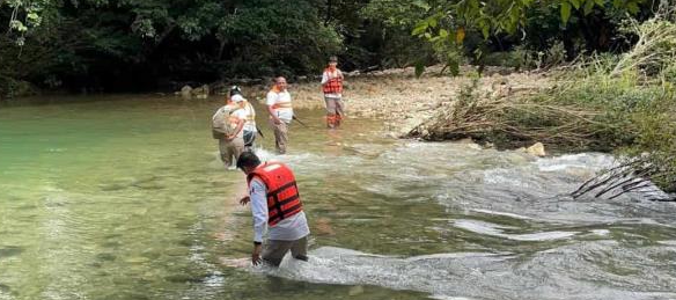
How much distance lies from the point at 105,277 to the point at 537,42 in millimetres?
37857

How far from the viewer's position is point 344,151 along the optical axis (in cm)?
1720

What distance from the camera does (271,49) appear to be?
116 feet

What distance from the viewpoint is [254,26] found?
98.4 ft

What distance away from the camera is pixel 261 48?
115 ft

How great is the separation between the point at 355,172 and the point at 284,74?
22.0 m

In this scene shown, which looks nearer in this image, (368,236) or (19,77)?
(368,236)

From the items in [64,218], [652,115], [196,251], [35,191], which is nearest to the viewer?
[196,251]

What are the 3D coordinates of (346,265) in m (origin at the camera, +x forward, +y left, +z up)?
(8.61, -0.09, -1.19)

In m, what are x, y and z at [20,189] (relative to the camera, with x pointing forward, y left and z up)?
(13.10, 5.00, -0.62)

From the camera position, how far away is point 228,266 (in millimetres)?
8620

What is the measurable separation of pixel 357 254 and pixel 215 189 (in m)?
4.49

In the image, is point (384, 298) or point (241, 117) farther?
point (241, 117)

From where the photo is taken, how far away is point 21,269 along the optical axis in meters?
8.47

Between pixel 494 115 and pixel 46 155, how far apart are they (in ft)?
31.0

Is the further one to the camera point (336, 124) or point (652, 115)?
point (336, 124)

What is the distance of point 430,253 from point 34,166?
9274 millimetres

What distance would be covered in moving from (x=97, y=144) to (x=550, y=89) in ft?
33.1

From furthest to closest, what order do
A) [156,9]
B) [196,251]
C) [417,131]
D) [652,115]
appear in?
[156,9] → [417,131] → [652,115] → [196,251]

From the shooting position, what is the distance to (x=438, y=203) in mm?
12007

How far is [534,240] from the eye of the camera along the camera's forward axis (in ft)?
31.7

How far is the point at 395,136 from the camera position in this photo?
63.7 ft

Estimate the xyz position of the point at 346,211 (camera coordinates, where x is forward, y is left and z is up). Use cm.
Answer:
(1143, -12, -84)
